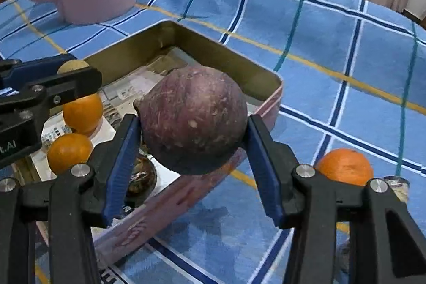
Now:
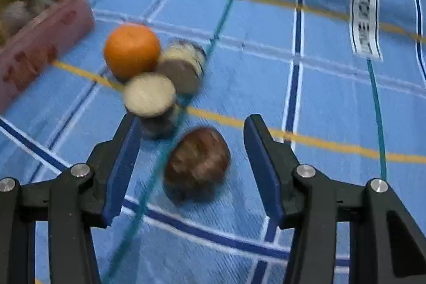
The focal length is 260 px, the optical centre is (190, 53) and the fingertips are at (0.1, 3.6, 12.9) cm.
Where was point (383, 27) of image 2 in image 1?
out of view
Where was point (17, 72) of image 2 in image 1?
[195, 191]
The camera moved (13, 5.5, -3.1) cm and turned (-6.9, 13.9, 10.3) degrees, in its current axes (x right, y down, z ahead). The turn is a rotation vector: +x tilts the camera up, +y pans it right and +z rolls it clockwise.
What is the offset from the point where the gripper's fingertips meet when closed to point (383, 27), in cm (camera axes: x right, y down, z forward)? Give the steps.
Match in image 1: out of view, so can't triangulate
Depth by eye: about 22.9 cm
Right of the camera: about 21.3 cm
Down from the camera: about -2.9 cm
From the fingertips = (right, down, depth) - fingertips = (21.3, -2.9, 22.9) - (0.1, 3.6, 12.9) = (21.2, -6.5, 10.0) cm
Between the fingers? no
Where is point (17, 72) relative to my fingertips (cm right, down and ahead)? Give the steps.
Match in image 1: (195, 191)
Lens distortion: too large to triangulate
Depth by eye: about 18.8 cm
Right of the camera: about -15.0 cm
Down from the camera: about 1.7 cm
From the fingertips = (right, down, depth) - fingertips = (-15.0, 1.7, 18.8) - (0.1, 3.6, 12.9) = (-15.1, -1.9, 5.9) cm
Between the fingers? no
